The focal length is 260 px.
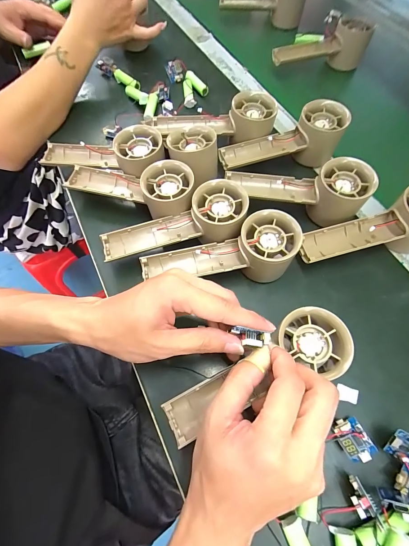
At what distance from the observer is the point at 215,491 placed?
15.7 cm

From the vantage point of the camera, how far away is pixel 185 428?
207 mm

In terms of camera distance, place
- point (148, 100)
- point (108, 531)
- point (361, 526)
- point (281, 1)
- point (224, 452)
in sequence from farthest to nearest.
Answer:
point (281, 1) → point (148, 100) → point (108, 531) → point (361, 526) → point (224, 452)

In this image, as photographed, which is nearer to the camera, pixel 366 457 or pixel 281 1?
pixel 366 457

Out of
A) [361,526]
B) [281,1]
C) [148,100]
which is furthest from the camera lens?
[281,1]

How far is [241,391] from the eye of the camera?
0.175 m

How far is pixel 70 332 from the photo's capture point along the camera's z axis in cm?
20.5

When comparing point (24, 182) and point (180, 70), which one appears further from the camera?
point (24, 182)

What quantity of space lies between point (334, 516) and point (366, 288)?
204 mm

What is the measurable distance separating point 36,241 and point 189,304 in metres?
0.610

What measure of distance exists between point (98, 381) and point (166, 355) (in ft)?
0.776

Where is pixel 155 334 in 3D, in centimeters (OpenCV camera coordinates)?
(-3.5, 4.4, 18.7)

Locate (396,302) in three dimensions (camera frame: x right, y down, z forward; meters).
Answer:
(0.199, 0.030, 0.271)

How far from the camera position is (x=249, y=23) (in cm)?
54.5

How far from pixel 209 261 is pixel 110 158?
19.2cm

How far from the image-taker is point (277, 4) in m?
0.490

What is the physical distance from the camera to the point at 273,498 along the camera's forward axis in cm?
14.9

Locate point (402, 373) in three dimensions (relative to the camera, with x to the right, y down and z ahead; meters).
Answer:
(0.188, 0.096, 0.248)

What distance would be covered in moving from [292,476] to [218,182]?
0.249 metres

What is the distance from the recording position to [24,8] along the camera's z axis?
17.36 inches

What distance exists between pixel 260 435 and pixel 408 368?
192 mm

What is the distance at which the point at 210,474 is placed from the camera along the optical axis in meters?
0.158

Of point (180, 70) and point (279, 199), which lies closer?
point (279, 199)
